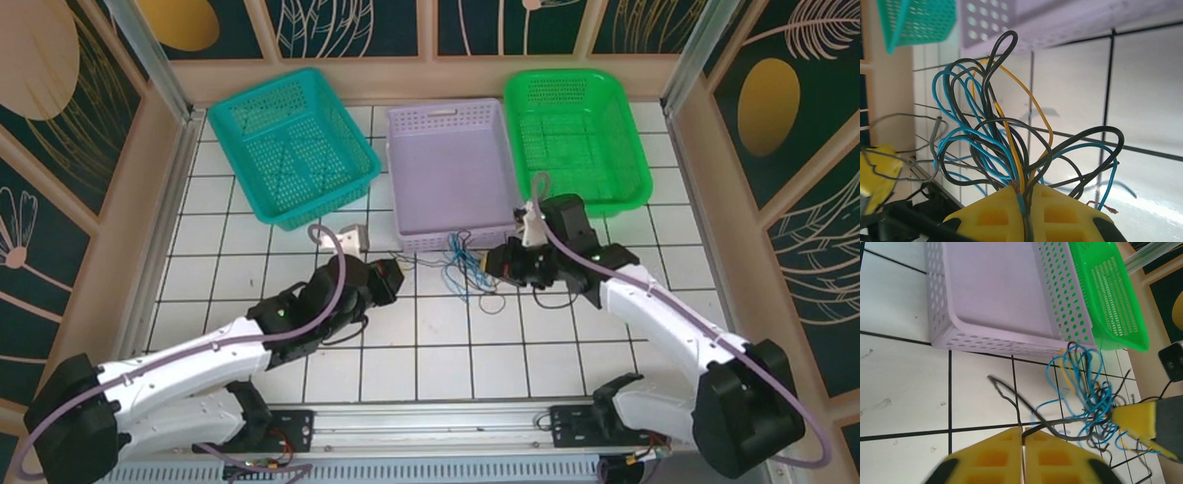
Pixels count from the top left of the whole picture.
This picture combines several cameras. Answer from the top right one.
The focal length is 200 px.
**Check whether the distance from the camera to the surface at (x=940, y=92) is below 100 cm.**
yes

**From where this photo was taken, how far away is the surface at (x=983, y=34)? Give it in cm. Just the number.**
23.0

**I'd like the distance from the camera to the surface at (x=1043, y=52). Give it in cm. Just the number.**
23.8

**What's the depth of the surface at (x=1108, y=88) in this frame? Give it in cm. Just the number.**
18.5

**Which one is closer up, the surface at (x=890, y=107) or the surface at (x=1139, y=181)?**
surface at (x=1139, y=181)

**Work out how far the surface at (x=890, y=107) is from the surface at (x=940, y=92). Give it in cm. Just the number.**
29.6

